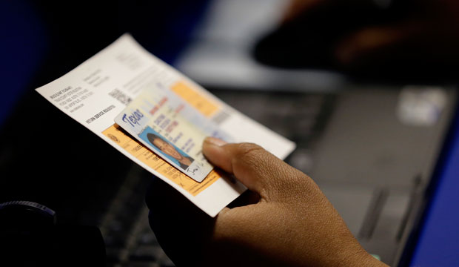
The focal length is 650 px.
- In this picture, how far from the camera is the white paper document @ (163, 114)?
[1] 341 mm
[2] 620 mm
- [1]
